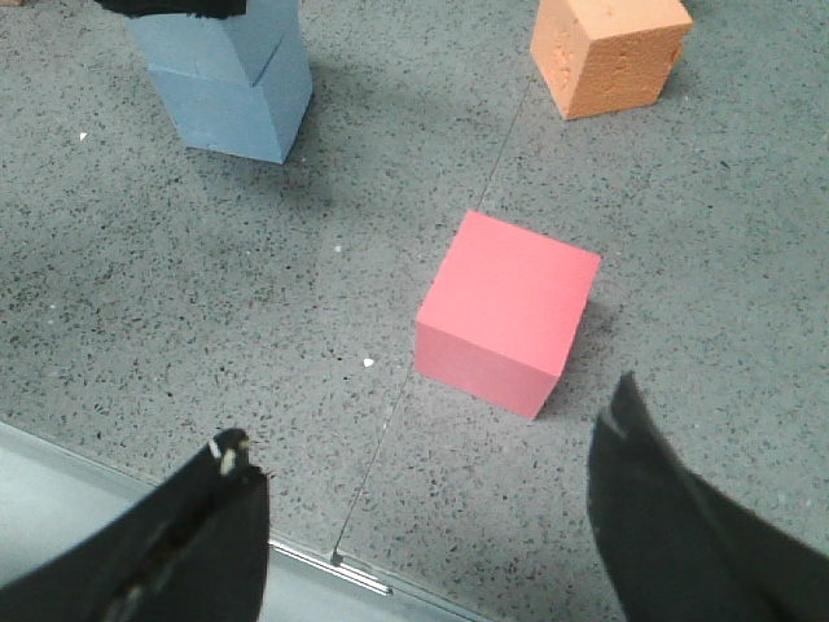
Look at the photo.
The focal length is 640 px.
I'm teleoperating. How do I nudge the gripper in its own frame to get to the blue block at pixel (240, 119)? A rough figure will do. left by 0.10 m, up by 0.04 m, forward by 0.26 m
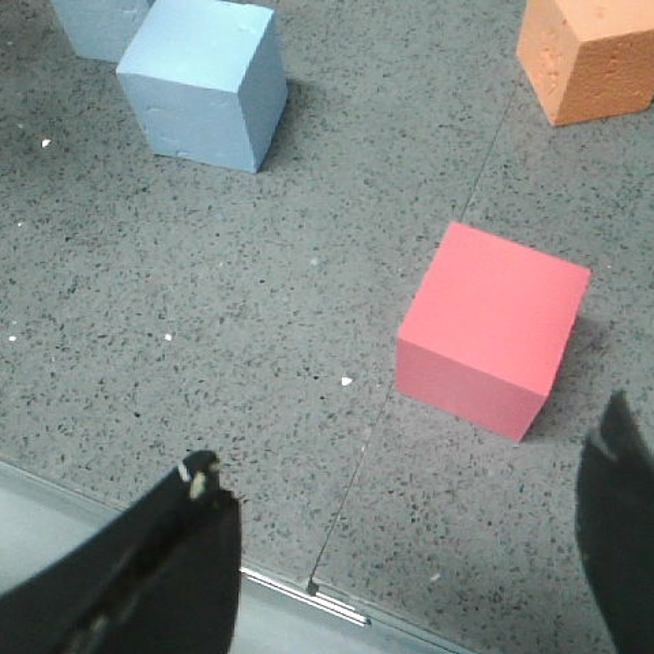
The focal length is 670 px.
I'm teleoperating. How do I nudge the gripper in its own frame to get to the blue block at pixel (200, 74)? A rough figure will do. left by 0.09 m, up by 0.06 m, forward by 0.24 m
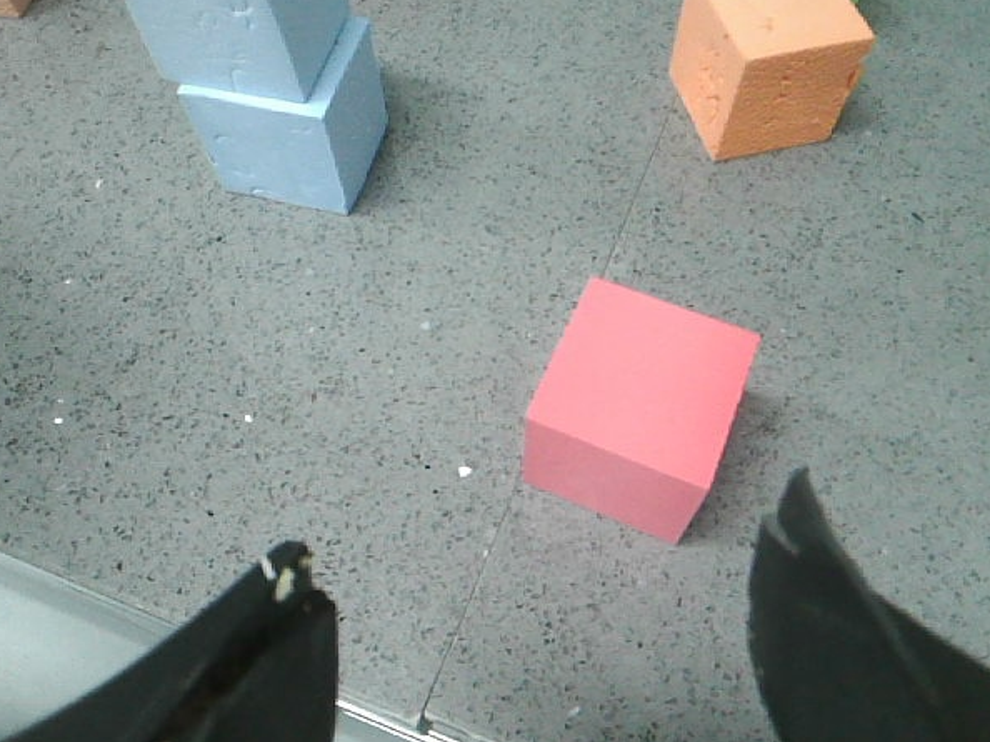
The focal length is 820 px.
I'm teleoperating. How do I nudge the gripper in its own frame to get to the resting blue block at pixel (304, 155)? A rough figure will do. left by 0.09 m, up by 0.03 m, forward by 0.25 m
